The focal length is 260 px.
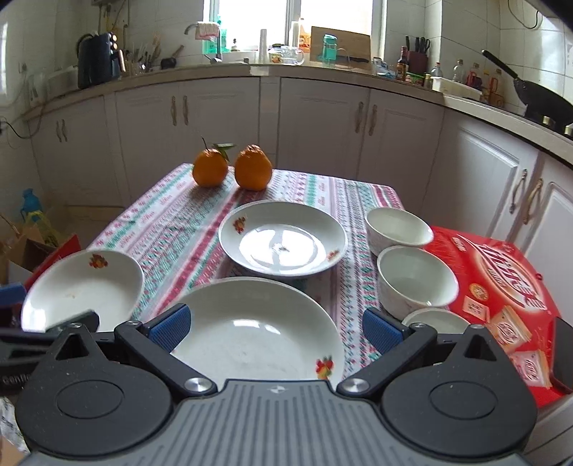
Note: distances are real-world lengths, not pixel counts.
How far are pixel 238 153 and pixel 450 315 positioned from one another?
1.133m

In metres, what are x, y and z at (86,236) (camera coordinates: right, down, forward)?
(-1.164, -0.059, 1.328)

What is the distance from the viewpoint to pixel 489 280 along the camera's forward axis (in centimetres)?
36.8

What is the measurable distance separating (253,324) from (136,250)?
0.757 feet

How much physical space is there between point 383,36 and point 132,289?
176.0cm

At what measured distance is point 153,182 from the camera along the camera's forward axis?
4.251ft

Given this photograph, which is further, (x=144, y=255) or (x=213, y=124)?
(x=213, y=124)

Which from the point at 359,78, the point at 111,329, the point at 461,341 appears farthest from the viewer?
the point at 359,78

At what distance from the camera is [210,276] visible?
1.126 feet

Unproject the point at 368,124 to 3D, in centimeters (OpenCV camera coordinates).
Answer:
(40.1, -53.1, 103.9)

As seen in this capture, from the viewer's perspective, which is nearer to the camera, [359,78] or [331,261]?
[331,261]

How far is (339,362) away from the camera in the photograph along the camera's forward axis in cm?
21.7

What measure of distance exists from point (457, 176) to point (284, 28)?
4.290 ft

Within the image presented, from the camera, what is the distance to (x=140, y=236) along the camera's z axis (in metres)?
0.406

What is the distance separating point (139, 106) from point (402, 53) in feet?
4.788

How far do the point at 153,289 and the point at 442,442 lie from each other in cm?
34.2

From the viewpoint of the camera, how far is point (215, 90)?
1.005m

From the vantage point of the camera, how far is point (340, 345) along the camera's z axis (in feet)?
0.757

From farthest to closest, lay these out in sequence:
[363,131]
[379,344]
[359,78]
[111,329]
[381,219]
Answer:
[363,131] → [359,78] → [381,219] → [111,329] → [379,344]

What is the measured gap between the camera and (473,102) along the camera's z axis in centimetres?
65.7

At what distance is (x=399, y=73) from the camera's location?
1171 millimetres

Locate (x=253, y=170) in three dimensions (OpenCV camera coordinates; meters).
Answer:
(-0.047, -0.150, 0.517)
